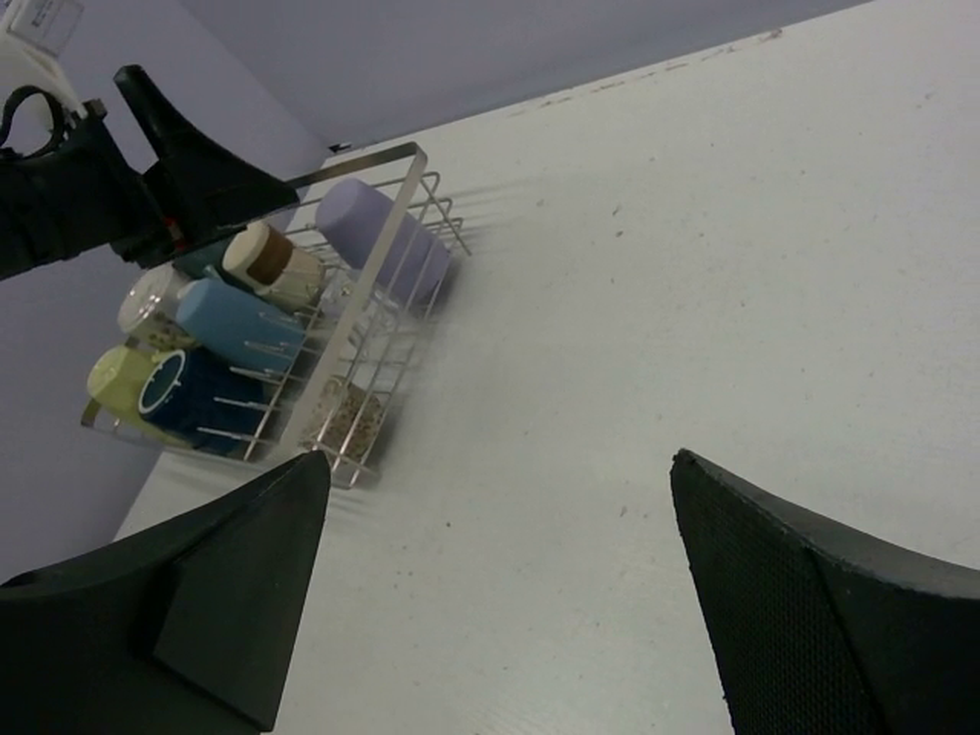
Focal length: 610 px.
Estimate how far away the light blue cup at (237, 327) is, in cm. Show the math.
Real size ≈ 12.3 cm
Edge pixels: (179, 298), (294, 356)
Size in pixels = √((294 − 179)² + (356 − 298)²) = 129 px
Depth = focal length × real size / size in pixels = 610 × 12.3 / 129 = 58.2 cm
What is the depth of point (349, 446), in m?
0.484
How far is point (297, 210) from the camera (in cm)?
88.1
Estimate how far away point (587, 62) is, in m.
0.643
